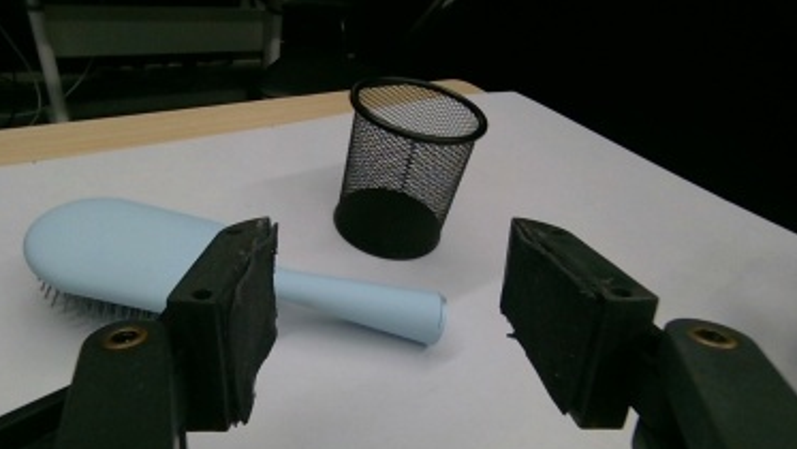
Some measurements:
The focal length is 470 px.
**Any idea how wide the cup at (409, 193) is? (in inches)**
About 2.9 in across.

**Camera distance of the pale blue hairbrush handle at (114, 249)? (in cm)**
Looks like 23.0 cm.

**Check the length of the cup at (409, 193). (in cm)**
Probably 12.7 cm.

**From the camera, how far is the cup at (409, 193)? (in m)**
The camera is 0.295 m from the cup at (409, 193).

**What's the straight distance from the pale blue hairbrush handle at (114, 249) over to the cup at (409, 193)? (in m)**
Around 0.171 m.

